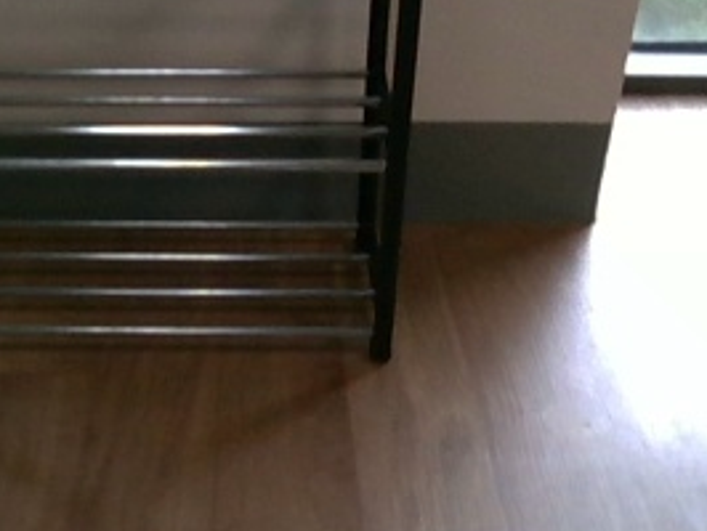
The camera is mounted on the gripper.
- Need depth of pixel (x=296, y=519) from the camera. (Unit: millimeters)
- around 757 millimeters
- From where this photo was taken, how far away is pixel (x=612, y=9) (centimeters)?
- around 103.8 centimeters
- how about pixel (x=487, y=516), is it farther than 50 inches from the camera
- no
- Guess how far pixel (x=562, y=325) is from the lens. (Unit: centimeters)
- around 96.7 centimeters
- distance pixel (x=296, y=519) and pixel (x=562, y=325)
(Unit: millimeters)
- around 334 millimeters
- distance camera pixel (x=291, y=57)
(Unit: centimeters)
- around 105.3 centimeters
